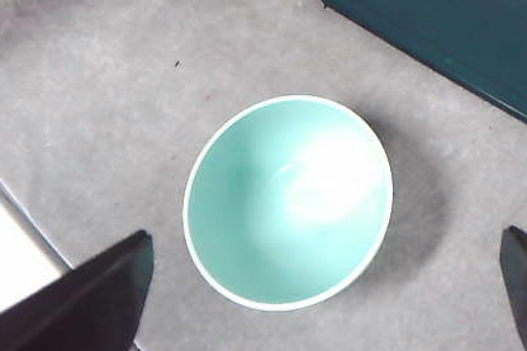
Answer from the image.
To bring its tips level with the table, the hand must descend 225 mm.
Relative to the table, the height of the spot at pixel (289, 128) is 32 mm.
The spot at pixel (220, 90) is 0 mm above the table.
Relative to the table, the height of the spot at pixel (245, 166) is 27 mm.
